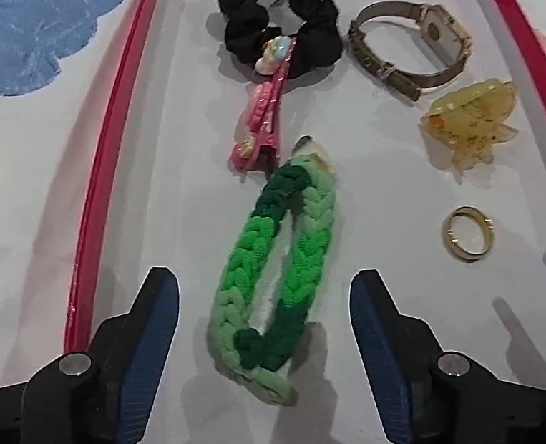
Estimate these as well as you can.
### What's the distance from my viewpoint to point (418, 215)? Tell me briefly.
From the viewpoint of this photo, point (418, 215) is 0.175 m away.

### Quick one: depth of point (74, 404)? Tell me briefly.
From the viewpoint of this photo, point (74, 404) is 0.070 m away.

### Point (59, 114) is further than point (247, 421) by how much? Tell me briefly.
Point (59, 114) is farther from the camera than point (247, 421) by 0.030 m.

